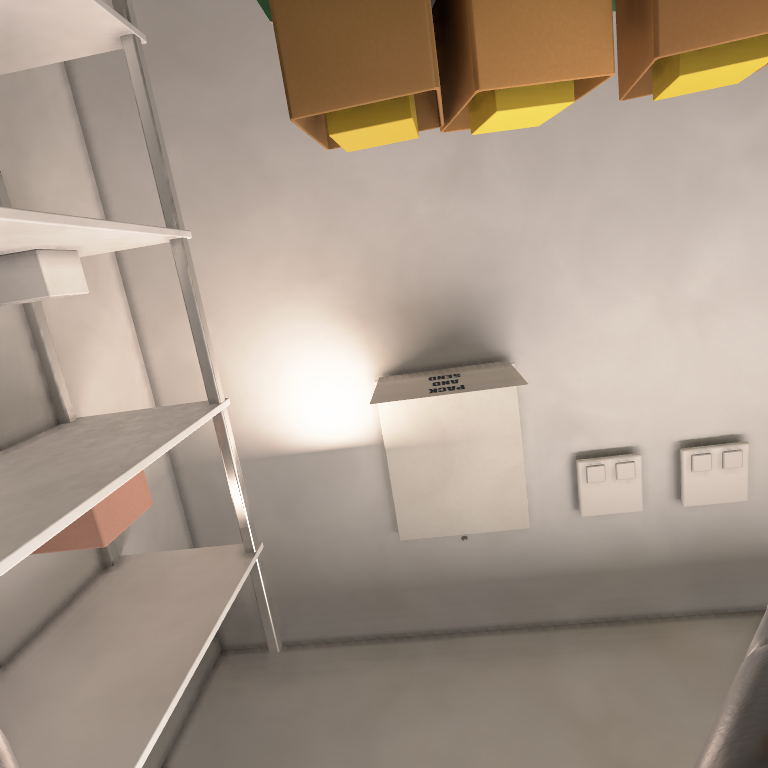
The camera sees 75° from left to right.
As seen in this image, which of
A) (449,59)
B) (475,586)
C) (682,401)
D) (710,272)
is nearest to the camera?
(449,59)

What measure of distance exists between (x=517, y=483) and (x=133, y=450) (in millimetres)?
1258

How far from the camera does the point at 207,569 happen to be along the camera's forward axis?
1.379 meters

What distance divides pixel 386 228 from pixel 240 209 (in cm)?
49.2

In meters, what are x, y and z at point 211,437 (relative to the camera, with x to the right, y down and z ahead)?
(-0.647, 0.201, 1.864)

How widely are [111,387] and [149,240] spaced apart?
2.100ft

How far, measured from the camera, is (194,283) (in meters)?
1.266

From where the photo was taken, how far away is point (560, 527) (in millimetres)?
1847

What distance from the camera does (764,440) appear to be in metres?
1.713

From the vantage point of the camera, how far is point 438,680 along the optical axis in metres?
1.779

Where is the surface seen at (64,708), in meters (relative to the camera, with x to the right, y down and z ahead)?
(-0.623, 0.633, 0.969)

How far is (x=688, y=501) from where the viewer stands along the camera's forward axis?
1.739 meters

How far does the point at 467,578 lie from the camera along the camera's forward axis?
1.927m

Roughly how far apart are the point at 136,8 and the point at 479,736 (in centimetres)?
249.7

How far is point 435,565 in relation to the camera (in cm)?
192.4

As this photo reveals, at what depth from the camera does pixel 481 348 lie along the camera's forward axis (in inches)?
67.27

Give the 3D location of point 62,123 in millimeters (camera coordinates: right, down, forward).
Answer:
(-999, -810, 1544)

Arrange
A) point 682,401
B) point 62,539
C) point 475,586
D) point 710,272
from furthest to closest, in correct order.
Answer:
point 475,586 > point 682,401 > point 710,272 > point 62,539

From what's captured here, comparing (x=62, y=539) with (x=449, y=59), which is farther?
(x=62, y=539)

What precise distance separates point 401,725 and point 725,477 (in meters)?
1.375

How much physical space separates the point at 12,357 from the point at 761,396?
7.394 ft

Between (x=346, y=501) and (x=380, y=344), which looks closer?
(x=380, y=344)

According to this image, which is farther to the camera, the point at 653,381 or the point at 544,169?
the point at 653,381
